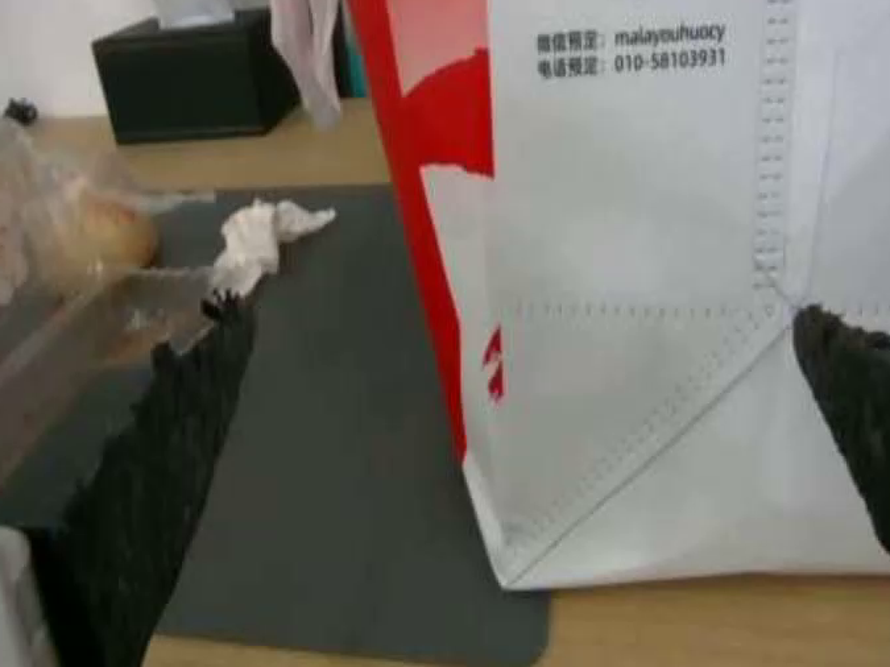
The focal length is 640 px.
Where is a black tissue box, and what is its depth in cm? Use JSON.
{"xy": [218, 79], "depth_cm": 74.6}
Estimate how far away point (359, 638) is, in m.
0.26
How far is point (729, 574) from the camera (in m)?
0.26
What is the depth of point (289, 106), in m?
0.83
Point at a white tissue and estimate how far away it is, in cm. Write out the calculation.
Position in the image: (253, 231)
Edge pixels: (238, 210), (279, 255)
Apparent size = √((279 − 238)² + (255 − 210)²) = 61 px
True size ≈ 4.6 cm
Distance = focal length × true size ÷ apparent size = 640 × 4.6 ÷ 61 = 48.3 cm
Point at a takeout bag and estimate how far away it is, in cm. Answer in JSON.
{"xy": [711, 90], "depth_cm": 19.7}
